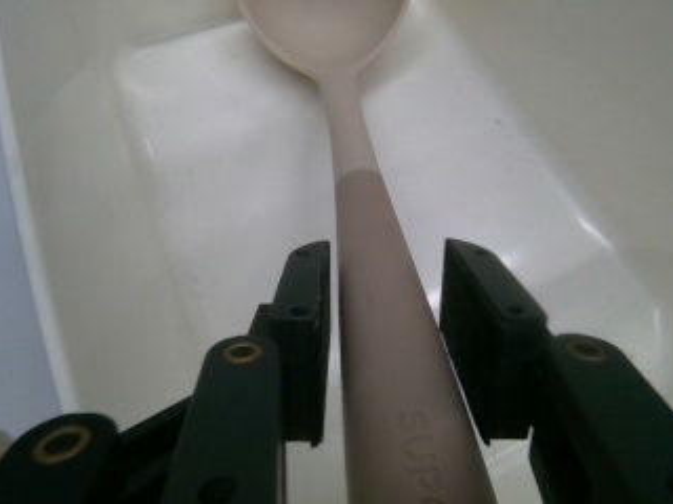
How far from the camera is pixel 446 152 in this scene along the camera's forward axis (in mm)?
221

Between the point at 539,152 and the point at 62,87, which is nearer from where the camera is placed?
the point at 62,87

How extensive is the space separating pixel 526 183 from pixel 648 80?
0.063 meters

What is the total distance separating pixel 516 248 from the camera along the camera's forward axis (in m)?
0.199

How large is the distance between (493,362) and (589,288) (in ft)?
0.474

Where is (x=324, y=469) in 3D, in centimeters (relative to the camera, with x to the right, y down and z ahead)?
(-0.4, 7.7, 16.0)

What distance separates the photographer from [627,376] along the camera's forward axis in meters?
0.062

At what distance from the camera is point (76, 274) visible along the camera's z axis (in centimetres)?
10.1

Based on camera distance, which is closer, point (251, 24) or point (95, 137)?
point (95, 137)

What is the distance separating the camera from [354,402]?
72 millimetres

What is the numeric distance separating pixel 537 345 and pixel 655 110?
14.8 cm

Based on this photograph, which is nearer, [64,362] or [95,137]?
[64,362]

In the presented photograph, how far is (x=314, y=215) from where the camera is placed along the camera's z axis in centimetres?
20.4

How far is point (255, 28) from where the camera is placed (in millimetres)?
224

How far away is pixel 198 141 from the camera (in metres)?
0.219

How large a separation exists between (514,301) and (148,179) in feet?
0.592

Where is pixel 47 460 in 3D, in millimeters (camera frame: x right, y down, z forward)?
(-34, 25, 54)
